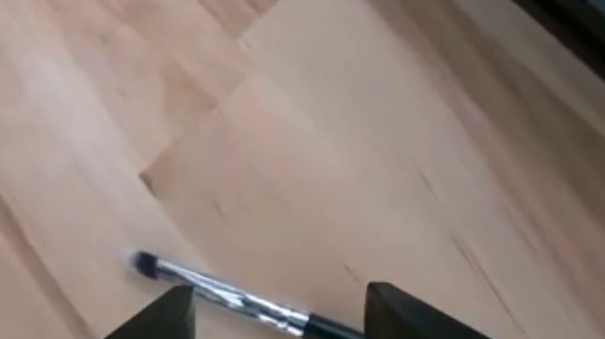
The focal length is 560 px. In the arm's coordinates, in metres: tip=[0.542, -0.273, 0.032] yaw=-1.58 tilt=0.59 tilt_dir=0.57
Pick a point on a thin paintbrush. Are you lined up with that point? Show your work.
Thin paintbrush: pixel (245, 305)
Where the gripper would land: (323, 314)
Gap right in the image ~ -0.020 m
Gap up in the image ~ 0.002 m
Image right, in the arm's axes = (cos(yaw), sin(yaw)) = (cos(-1.58), sin(-1.58)) = (-0.009, -1.000)
Image up, in the arm's axes = (-sin(yaw), cos(yaw)) = (1.000, -0.009)
Move = gap right * image right + gap up * image up = -0.020 * (-0.009, -1.000) + 0.002 * (1.000, -0.009) = (0.002, 0.020) m
Target = tip + move = (0.542, -0.273) + (0.002, 0.020) = (0.544, -0.253) m
Length of the move = sqrt(0.002**2 + 0.020**2) = 0.02010 m
Lined up (within 0.02 m)? 0.02010 >= 0.02, so no
